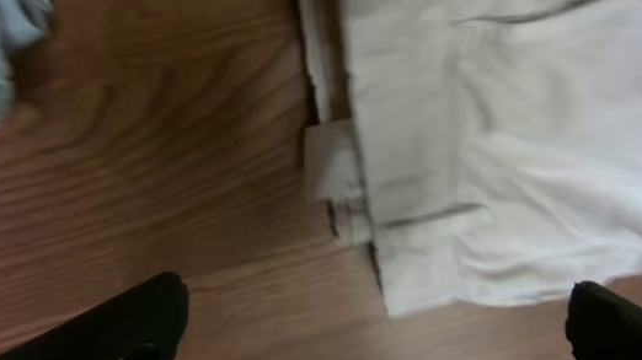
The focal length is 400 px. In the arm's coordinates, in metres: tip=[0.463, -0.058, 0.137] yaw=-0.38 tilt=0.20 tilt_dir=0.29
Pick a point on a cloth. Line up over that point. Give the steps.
Cloth: at (16, 0)
Where the gripper would land: (340, 133)
Gap right in the image ≈ -0.135 m
Gap up in the image ≈ 0.068 m
Image right, in the arm's axes = (cos(yaw), sin(yaw)) = (cos(-0.38), sin(-0.38)) = (0.929, -0.371)
Image up, in the arm's axes = (-sin(yaw), cos(yaw)) = (0.371, 0.929)
Move = gap right × image right + gap up × image up = -0.135 × (0.929, -0.371) + 0.068 × (0.371, 0.929) = (-0.100, 0.113) m
Target = tip + move = (0.463, -0.058) + (-0.100, 0.113) = (0.363, 0.055) m
Distance to move = √((-0.100)² + 0.113²) = 0.151 m
Lined up to begin with (within 0.02 m)? 0.151 ≥ 0.02, so no
